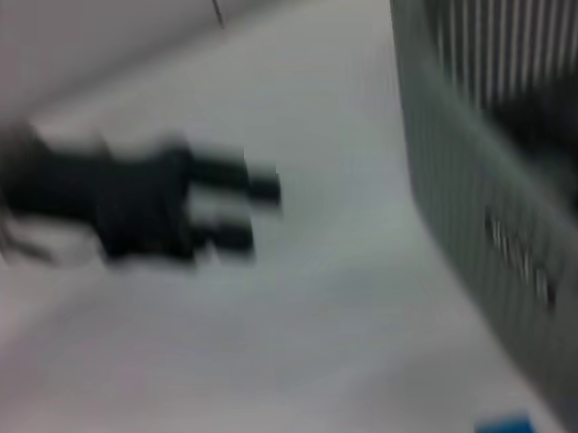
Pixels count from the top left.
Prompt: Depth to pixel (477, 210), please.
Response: 32.9 cm

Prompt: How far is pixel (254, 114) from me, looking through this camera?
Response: 60.6 cm

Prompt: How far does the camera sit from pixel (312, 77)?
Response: 61.9 cm

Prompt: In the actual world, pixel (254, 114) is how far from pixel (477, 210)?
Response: 32.4 cm

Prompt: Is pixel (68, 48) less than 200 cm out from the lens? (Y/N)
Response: Y

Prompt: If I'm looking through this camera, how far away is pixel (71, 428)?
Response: 43.4 cm

